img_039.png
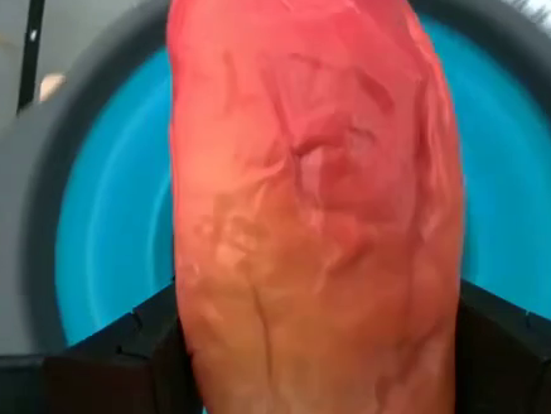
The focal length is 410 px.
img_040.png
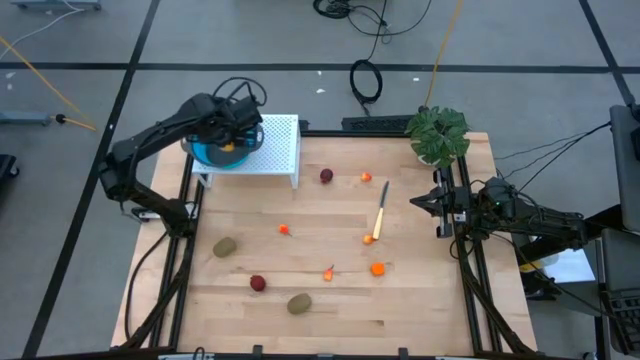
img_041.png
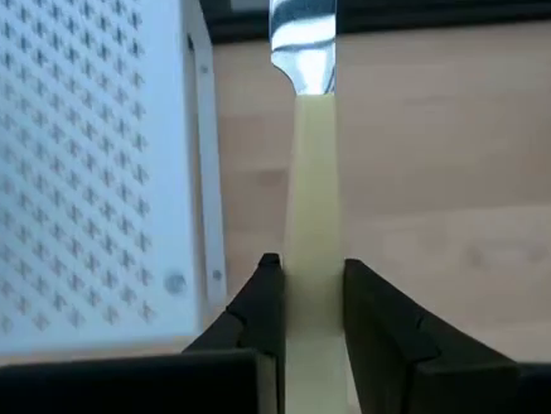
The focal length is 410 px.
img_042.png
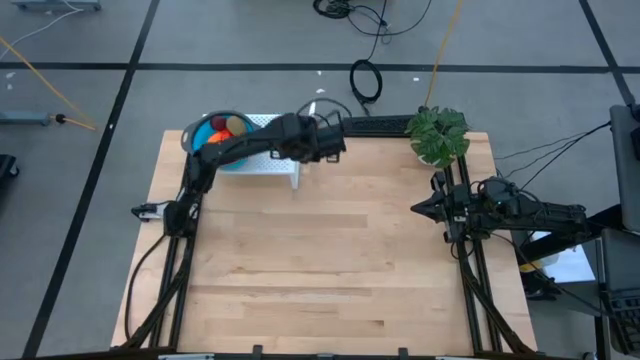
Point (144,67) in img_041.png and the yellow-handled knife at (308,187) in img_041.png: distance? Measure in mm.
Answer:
141 millimeters
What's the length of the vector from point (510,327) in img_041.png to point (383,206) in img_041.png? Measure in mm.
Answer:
135 millimeters
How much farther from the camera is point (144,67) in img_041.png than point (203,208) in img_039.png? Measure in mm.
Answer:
130 millimeters
